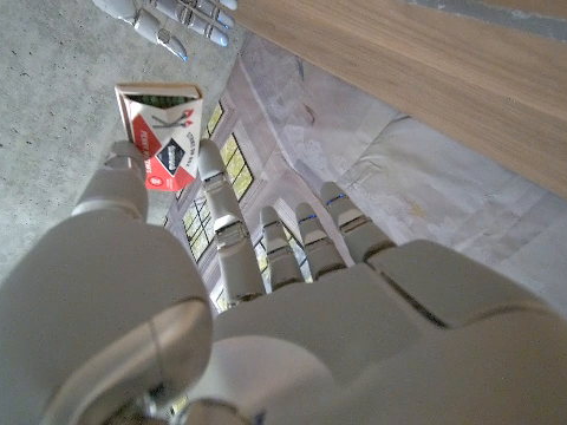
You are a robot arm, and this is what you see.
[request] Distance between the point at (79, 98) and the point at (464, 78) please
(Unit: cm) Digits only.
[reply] 79.1
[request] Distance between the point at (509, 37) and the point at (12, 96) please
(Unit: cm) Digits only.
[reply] 85.2
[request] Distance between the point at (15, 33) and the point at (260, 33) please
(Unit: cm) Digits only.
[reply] 53.3
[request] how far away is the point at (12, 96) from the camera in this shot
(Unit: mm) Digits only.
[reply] 529
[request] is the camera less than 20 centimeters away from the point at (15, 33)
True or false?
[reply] False.
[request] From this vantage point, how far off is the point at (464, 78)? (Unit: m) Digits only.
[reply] 0.313
